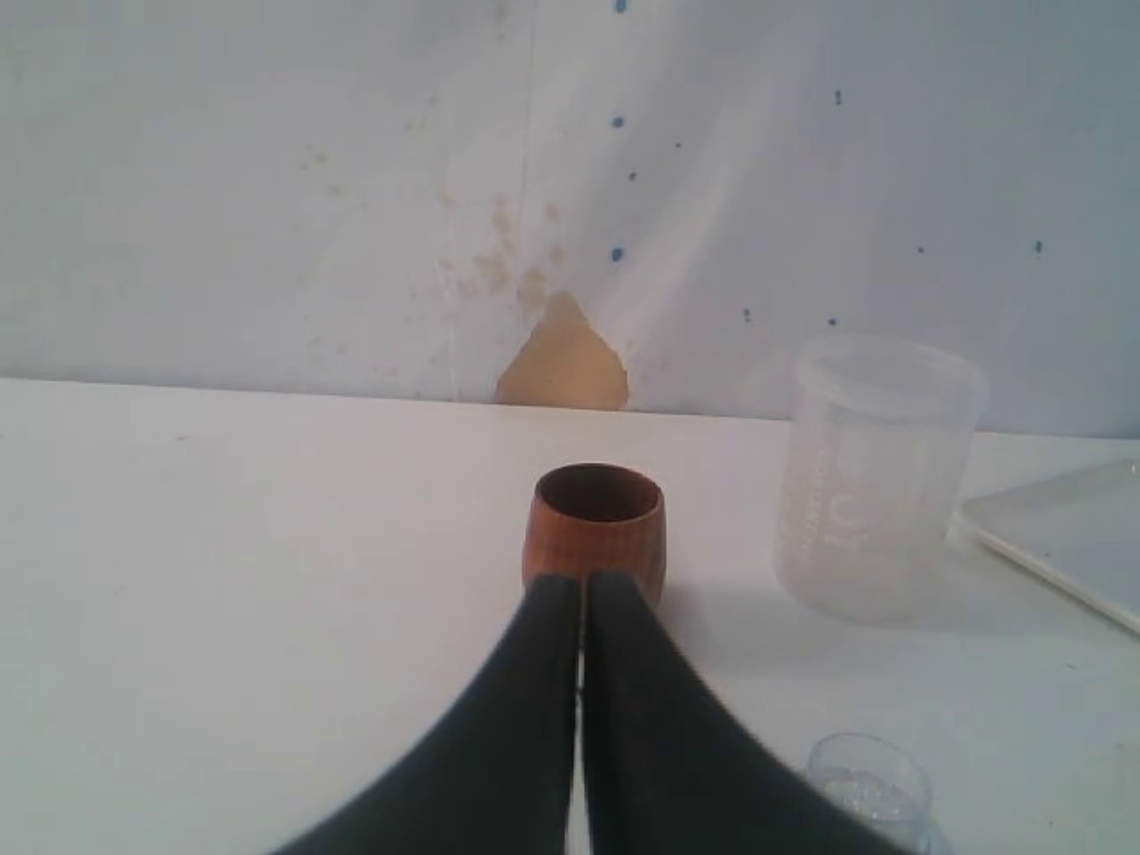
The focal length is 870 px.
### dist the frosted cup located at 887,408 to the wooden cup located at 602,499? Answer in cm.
15.4

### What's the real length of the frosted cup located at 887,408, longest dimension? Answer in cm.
16.6

